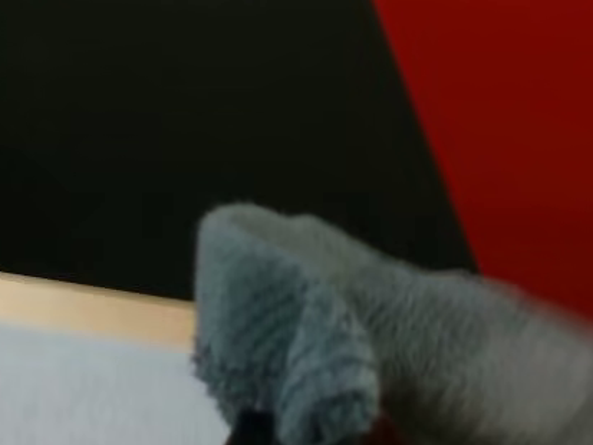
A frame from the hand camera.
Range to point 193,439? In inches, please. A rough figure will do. Roughly 20 in from the viewpoint.
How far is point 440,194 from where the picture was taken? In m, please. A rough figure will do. Approximately 0.93 m.
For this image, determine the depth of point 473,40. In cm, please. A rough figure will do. Around 79 cm.
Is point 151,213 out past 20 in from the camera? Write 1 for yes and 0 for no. 1
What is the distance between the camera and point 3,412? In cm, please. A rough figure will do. Approximately 54 cm.
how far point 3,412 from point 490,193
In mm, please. My estimate is 577 mm.
